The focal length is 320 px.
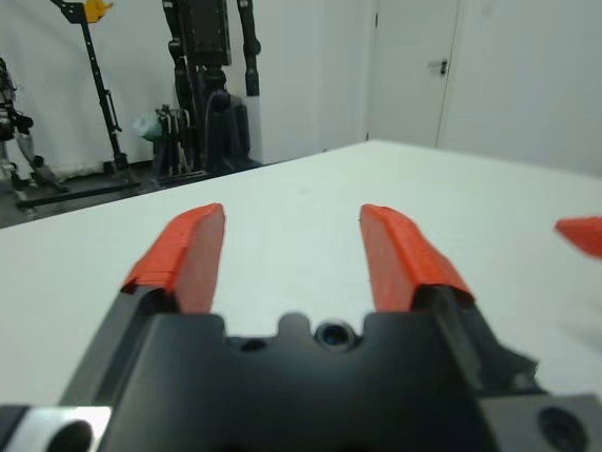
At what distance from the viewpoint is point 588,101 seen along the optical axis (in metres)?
2.262

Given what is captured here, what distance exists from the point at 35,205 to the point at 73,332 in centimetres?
205.1

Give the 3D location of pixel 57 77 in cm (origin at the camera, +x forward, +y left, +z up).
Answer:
(185.3, 143.2, 87.2)

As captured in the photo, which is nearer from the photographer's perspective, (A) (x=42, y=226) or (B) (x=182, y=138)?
(A) (x=42, y=226)

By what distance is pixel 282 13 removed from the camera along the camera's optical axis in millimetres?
2451

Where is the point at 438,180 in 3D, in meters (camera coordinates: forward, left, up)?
(0.698, -0.297, 0.097)

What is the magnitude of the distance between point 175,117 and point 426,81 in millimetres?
2255

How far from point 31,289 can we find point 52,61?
7.031 feet

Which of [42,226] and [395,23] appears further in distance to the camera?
[395,23]

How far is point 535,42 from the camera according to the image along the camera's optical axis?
2370 millimetres

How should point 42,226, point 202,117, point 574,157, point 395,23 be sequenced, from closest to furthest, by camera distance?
point 42,226, point 202,117, point 574,157, point 395,23

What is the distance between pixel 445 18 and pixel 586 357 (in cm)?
320.0

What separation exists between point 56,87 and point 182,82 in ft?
3.057

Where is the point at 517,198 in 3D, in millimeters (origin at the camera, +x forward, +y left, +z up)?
(601, -402, 50)

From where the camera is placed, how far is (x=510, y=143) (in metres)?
2.658

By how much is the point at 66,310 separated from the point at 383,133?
11.345 feet

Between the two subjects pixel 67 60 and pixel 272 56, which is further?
pixel 272 56

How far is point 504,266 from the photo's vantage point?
37.2cm

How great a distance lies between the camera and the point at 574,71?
7.438ft

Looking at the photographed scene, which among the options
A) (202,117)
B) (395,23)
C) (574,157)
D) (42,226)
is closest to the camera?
(42,226)

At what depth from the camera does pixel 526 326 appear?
0.274 m

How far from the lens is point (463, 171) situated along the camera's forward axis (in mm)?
775

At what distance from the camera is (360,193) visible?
24.29 inches
